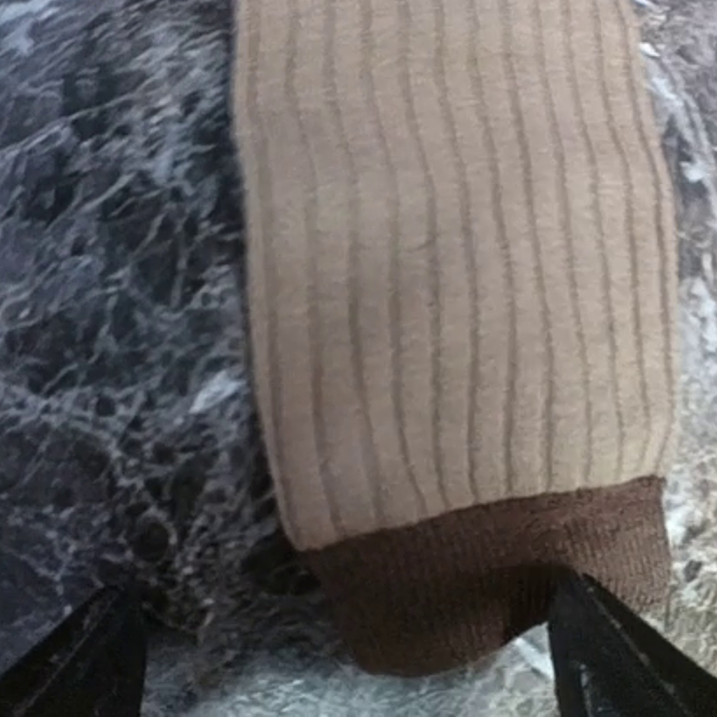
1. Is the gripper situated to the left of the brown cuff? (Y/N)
Y
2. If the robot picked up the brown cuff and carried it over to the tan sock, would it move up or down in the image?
Up
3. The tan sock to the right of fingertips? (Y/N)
Y
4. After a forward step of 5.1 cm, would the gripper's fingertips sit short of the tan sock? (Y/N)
N
